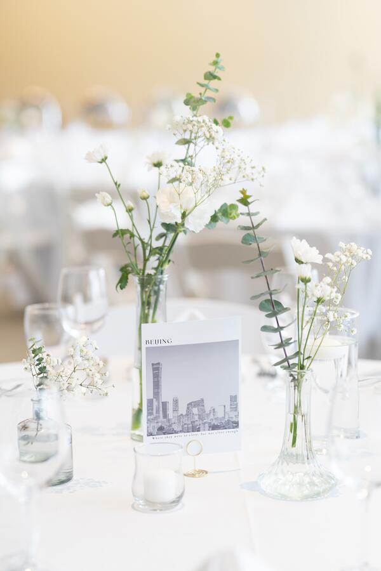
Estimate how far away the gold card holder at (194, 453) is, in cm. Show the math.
Endpoints: (196, 439), (196, 478)
True size ~ 5.1 cm
Size in pixels = 478 - 439 = 39 px
Focal length ~ 1420 px
Distance from the camera = focal length * true size / size in pixels = 1420 * 5.1 / 39 = 185.7 cm
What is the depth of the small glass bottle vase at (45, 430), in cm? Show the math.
Endpoints: (40, 388), (48, 485)
True size ~ 11.2 cm
Size in pixels = sqrt((48 - 40)**2 + (485 - 388)**2) = 97 px
Distance from the camera = focal length * true size / size in pixels = 1420 * 11.2 / 97 = 164.0 cm
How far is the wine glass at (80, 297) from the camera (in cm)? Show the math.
Endpoints: (79, 266), (79, 338)
True size ~ 11.3 cm
Size in pixels = 338 - 266 = 72 px
Distance from the camera = focal length * true size / size in pixels = 1420 * 11.3 / 72 = 222.9 cm
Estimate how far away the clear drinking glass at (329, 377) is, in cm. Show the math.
Endpoints: (340, 308), (340, 437)
True size ~ 17.4 cm
Size in pixels = 437 - 308 = 129 px
Distance from the camera = focal length * true size / size in pixels = 1420 * 17.4 / 129 = 191.5 cm
